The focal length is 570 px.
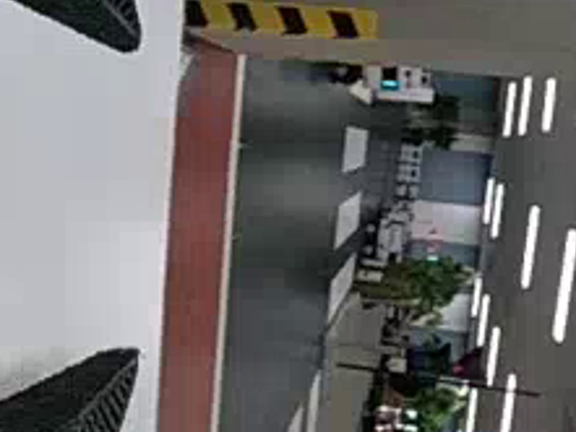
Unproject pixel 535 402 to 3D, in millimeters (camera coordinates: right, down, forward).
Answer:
(3113, 2353, 6793)

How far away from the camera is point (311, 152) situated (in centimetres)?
497.0

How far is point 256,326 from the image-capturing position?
158.54 inches

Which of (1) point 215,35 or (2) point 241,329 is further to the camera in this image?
(2) point 241,329

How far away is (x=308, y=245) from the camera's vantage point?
5.36m

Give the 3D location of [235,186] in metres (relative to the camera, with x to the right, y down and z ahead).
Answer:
(-0.280, -0.172, 3.252)

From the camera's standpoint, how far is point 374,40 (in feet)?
6.58

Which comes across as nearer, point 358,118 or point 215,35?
point 215,35

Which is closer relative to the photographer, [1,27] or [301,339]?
[1,27]

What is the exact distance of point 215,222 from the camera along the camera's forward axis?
3044mm

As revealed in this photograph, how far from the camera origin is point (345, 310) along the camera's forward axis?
776.9cm

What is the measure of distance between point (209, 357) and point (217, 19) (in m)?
1.88

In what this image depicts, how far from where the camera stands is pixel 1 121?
349 mm

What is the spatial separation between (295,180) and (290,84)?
0.82m

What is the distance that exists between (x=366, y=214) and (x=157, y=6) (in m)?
9.07

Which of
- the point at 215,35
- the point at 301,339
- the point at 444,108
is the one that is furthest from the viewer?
the point at 444,108

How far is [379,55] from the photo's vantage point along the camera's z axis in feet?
7.83

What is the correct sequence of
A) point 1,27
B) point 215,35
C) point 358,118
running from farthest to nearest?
point 358,118, point 215,35, point 1,27

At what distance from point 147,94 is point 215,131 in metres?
2.40

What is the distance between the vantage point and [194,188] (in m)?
2.72

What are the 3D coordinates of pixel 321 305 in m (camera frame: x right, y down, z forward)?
(0.394, 0.988, 6.279)

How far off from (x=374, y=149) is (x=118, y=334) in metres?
9.17

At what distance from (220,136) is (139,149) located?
2465 millimetres
